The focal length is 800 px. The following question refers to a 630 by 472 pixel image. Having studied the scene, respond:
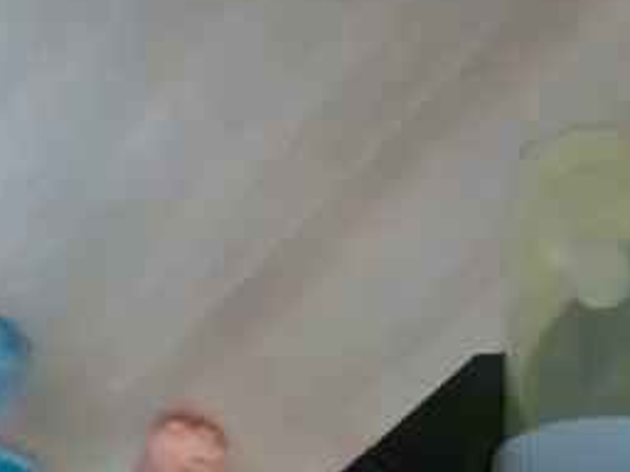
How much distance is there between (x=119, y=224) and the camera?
0.21m

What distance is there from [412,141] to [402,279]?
4.0 centimetres

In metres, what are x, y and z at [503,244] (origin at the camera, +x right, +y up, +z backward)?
(0.045, -0.002, -0.190)

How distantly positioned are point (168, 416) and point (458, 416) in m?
0.18

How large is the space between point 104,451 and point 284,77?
144mm

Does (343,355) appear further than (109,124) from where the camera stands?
Yes

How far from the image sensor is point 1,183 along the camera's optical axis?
0.21m

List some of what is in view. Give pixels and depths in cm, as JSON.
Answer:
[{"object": "yellow-green bottle", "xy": [589, 338], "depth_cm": 8.8}]

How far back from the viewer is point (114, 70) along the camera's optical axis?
0.18m

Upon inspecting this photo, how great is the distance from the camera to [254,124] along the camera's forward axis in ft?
0.61

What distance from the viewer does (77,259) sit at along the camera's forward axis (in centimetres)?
22.0

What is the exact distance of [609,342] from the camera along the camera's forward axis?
0.09 m

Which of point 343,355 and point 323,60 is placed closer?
point 323,60

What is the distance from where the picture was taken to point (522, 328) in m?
0.10

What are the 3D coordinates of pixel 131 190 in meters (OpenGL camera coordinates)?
(-0.041, 0.011, -0.203)

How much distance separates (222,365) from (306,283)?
1.59 inches

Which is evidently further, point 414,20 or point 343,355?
point 343,355

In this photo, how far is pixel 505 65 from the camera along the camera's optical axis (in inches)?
6.47
